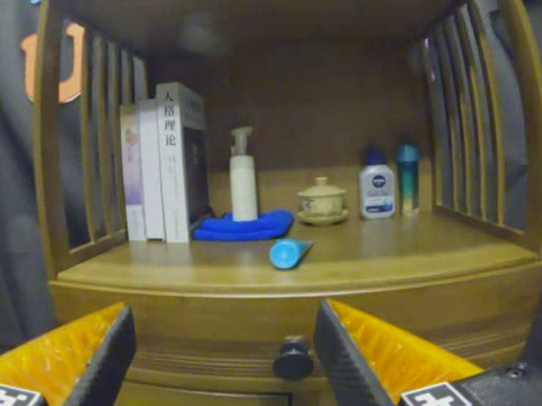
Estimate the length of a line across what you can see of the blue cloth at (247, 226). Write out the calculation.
Physical size ~ 16.7 cm
Endpoints: (195, 229), (291, 224)
Size in the image = sqrt((291 - 195)**2 + (229 - 224)**2) = 96 px
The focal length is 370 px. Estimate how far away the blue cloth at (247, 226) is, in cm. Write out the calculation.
Depth = focal length * physical size / size in the image = 370 * 16.7 / 96 = 64.4 cm
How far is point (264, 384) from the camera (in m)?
0.361
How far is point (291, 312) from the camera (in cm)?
36.2
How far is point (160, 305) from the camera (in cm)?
39.0
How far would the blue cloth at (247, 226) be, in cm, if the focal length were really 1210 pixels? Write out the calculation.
Depth = focal length * physical size / size in the image = 1210 * 16.7 / 96 = 210.5 cm
